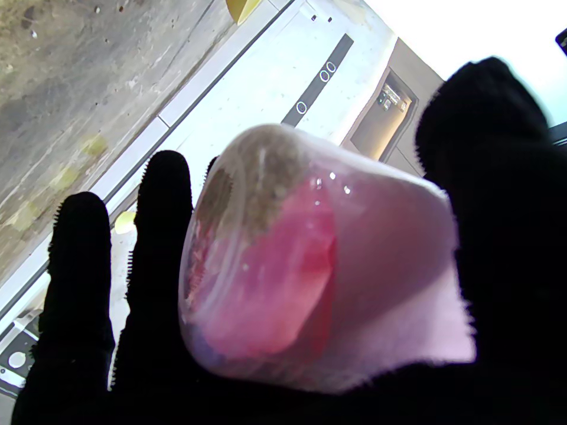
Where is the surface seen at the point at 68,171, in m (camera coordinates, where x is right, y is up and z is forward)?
(-0.214, 0.041, 0.294)

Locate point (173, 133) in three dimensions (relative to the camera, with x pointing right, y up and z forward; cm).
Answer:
(-20.7, 15.0, 58.4)

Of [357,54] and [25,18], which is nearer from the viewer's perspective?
[25,18]

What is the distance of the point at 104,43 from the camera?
191 millimetres

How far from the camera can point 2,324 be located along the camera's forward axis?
40.0cm

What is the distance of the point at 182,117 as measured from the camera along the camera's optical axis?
597 millimetres

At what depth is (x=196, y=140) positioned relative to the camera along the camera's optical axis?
2.004 ft

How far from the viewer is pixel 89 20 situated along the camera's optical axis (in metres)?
0.16

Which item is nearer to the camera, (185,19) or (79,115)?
(79,115)

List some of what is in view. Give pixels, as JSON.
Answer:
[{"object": "cup wall", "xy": [295, 253]}]

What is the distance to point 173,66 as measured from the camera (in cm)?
38.0

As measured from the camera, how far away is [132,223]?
52.5 centimetres

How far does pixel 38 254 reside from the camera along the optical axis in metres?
0.41

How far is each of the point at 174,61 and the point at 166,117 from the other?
0.720ft

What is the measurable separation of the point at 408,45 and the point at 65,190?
3.605ft

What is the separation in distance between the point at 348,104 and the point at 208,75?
0.39 metres

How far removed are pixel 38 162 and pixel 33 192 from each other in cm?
4.9

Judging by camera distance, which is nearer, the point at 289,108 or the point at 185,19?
the point at 185,19
